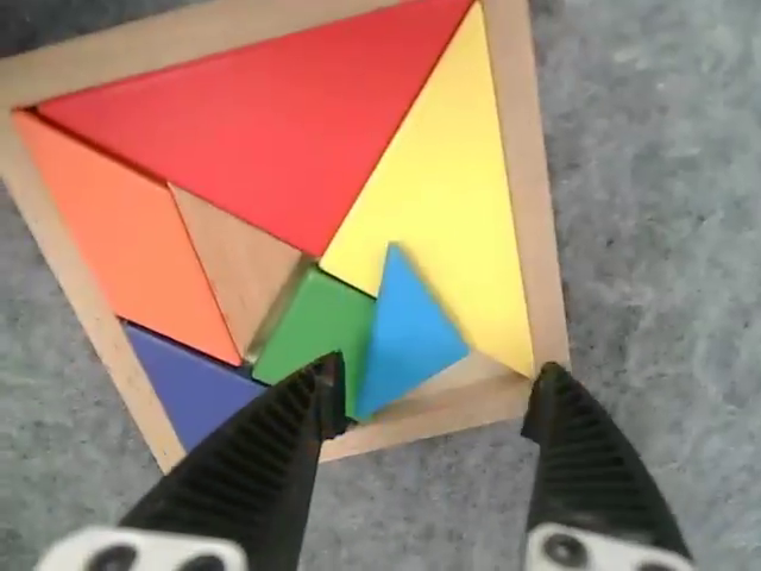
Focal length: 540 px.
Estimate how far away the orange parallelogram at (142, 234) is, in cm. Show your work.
Real size ≈ 2.7 cm
Opposite edges: (84, 262), (181, 216)
Size in the image = √((181 − 84)² + (262 − 216)²) = 107 px
Depth = focal length × real size / size in the image = 540 × 2.7 / 107 = 13.6 cm
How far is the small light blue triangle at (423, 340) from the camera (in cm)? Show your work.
Real size ≈ 2.8 cm
Opposite edges: (371, 330), (468, 350)
Size in the image = √((468 − 371)² + (350 − 330)²) = 99 px
Depth = focal length × real size / size in the image = 540 × 2.8 / 99 = 15.3 cm
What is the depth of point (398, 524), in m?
0.19
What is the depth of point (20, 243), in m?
0.14
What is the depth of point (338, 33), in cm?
11.9
